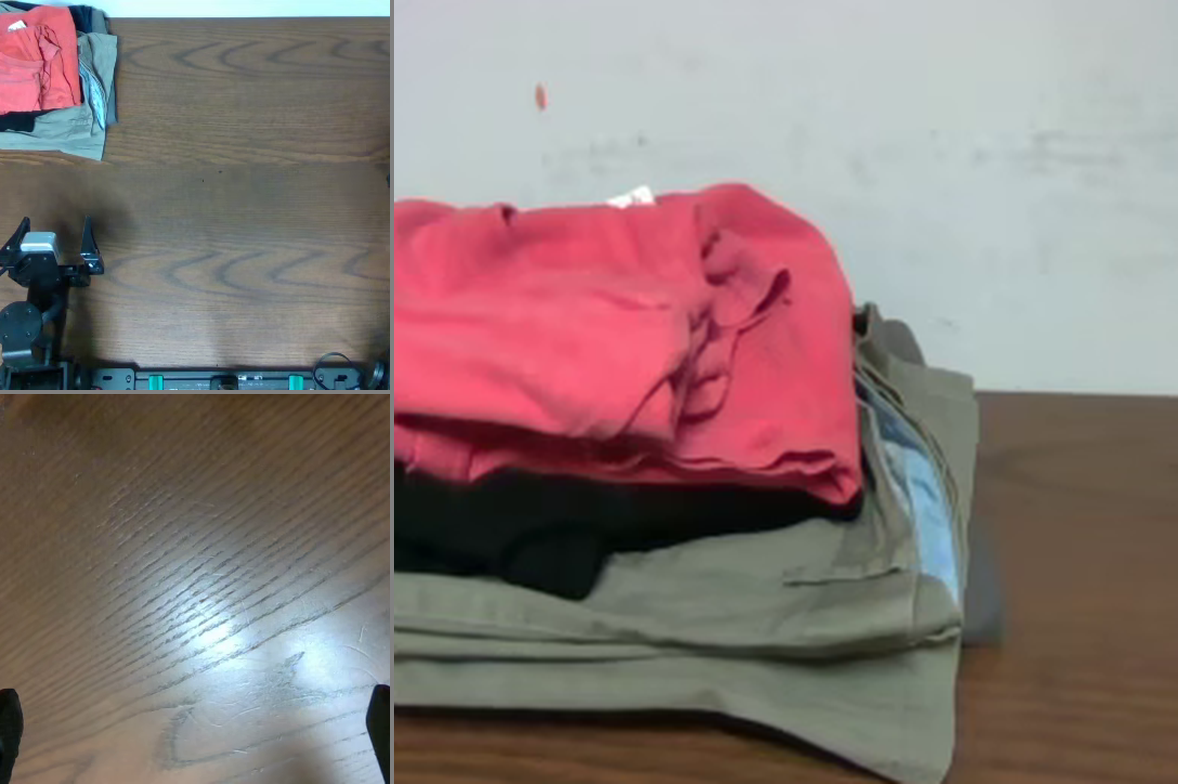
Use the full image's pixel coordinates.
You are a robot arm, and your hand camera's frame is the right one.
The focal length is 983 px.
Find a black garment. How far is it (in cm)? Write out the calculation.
Position in the image: (489, 525)
Edge pixels: (526, 587), (534, 476)
Span in the image = √((534 - 526)² + (587 - 476)²) = 111 px
Real span ≈ 3.8 cm
Distance from the camera = focal length · real span / span in the image = 983 · 3.8 / 111 = 33.7 cm
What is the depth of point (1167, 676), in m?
0.382
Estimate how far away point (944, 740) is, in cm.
33.2
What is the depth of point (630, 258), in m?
0.401
